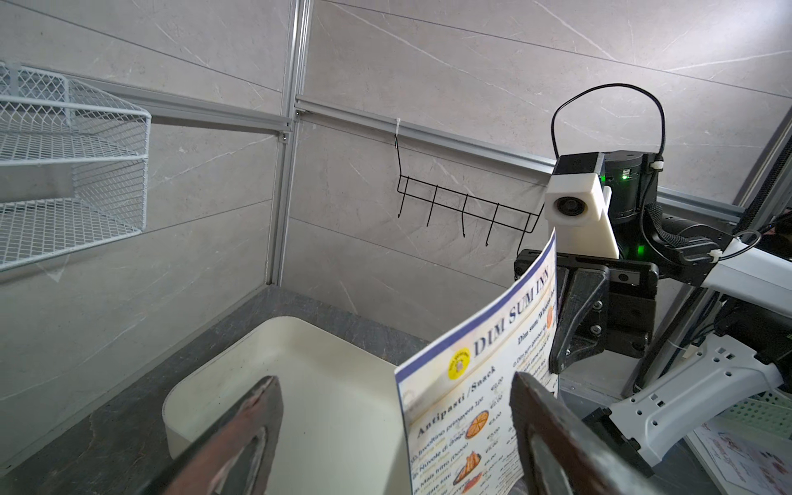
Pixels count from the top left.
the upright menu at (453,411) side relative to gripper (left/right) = Right
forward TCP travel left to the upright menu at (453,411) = 0.015 m
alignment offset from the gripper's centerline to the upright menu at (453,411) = Right by 0.026 m; down by 0.033 m
